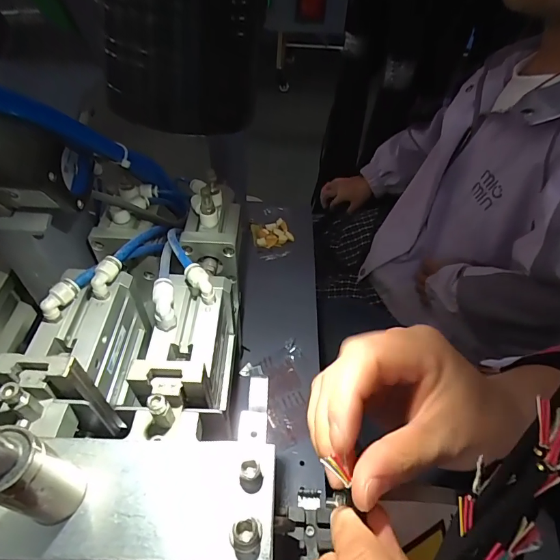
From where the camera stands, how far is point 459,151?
1.691 feet

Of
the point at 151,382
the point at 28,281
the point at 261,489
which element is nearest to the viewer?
the point at 261,489

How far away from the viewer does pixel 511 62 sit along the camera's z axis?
1.568 ft

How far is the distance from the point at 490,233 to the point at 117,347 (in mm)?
477

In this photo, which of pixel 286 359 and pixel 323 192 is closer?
pixel 286 359

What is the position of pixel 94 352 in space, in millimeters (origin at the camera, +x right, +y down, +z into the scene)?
(-113, 44, 236)

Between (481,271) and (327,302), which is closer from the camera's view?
(481,271)

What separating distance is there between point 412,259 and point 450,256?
0.064 metres

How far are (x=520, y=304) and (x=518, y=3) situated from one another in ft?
1.022

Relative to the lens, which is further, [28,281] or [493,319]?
[493,319]

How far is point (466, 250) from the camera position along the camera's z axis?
55.8 cm

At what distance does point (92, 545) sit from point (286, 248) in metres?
0.427

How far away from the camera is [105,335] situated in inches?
9.70

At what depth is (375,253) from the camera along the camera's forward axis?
659 mm

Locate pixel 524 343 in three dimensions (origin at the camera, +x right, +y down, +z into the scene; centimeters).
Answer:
(27.7, 7.2, 43.8)

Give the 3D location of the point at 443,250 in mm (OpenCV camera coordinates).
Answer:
(247, -44, 585)

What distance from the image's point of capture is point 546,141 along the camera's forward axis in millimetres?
391

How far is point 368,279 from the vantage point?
0.683 metres

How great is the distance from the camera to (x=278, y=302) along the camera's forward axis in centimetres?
46.0

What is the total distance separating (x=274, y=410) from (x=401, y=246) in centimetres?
37.4

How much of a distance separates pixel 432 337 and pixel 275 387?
0.788ft

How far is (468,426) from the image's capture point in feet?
0.553

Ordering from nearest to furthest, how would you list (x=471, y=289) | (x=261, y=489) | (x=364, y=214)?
(x=261, y=489) → (x=471, y=289) → (x=364, y=214)
